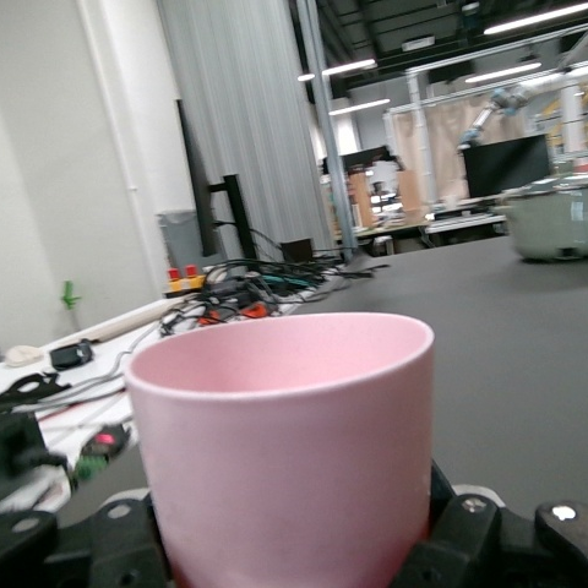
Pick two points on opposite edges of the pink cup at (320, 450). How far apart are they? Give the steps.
True size ~ 5.9 cm
Endpoints: (141, 450), (430, 450)
Size in pixels = 430 - 141 = 289 px
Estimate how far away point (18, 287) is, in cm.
239.2
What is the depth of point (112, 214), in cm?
245.3
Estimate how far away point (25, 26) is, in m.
2.331
